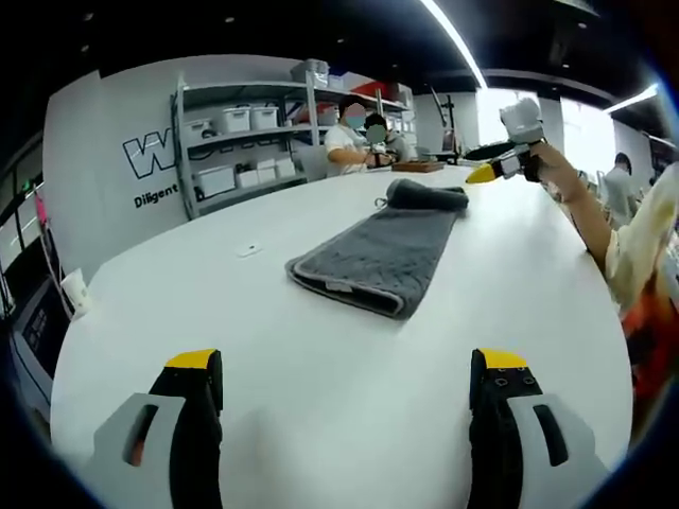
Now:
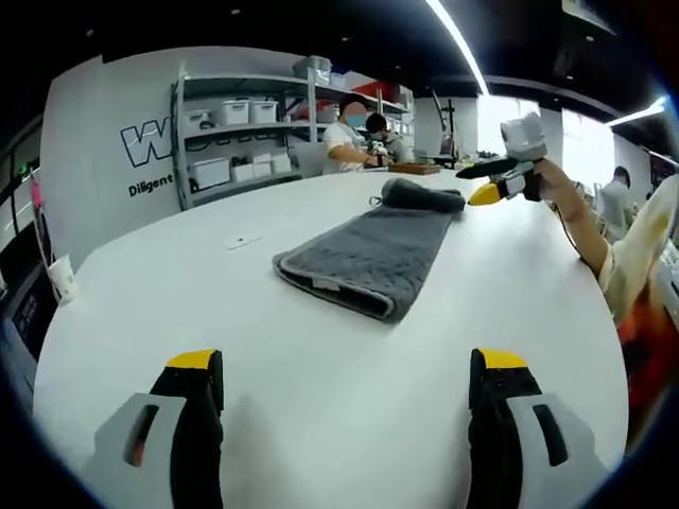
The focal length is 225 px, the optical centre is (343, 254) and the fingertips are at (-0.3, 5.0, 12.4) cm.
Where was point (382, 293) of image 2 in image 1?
[392, 292]
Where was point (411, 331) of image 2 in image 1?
[419, 329]
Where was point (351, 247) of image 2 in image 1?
[360, 250]
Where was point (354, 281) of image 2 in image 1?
[366, 282]
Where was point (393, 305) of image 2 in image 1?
[402, 303]
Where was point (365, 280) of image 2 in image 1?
[375, 281]
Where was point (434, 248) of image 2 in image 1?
[440, 247]
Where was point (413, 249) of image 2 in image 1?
[419, 250]
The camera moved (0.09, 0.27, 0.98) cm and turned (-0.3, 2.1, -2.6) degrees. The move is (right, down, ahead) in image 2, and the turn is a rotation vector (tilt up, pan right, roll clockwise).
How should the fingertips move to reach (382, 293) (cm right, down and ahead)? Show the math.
In image 1: (392, 292)
Lens distortion: small
Corrected for the turn = (392, 292) rotated by (0.3, -2.1, 2.6) degrees = (382, 293)
Disparity in x = 382 - 382 = 0 px, too small to triangulate
Depth by eye ≈ 18.9 cm
Right of the camera = (x - centre x) * depth / focal length = (382 - 343) * 18.9 / 225 = 3.3 cm
Down from the camera = (y - centre y) * depth / focal length = (293 - 254) * 18.9 / 225 = 3.3 cm
From the fingertips = (right, down, depth) - fingertips = (3.3, 3.3, 18.9) - (-0.3, 5.0, 12.4) = (3.6, -1.7, 6.5) cm
Would closing now pinch that exact spot? no
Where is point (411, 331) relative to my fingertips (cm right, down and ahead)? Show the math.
In image 1: (419, 329)
Lens distortion: small
Corrected for the turn = (419, 329) rotated by (0.3, -2.1, 2.6) degrees = (406, 330)
Disparity in x = 406 - 411 = -5 px, too small to triangulate
Depth by eye ≈ 17.3 cm
Right of the camera ≈ 5.6 cm
Down from the camera ≈ 6.4 cm
From the fingertips = (right, down, depth) - fingertips = (5.6, 6.4, 17.3) - (-0.3, 5.0, 12.4) = (5.9, 1.4, 4.9) cm
Would closing now pinch that exact spot? no
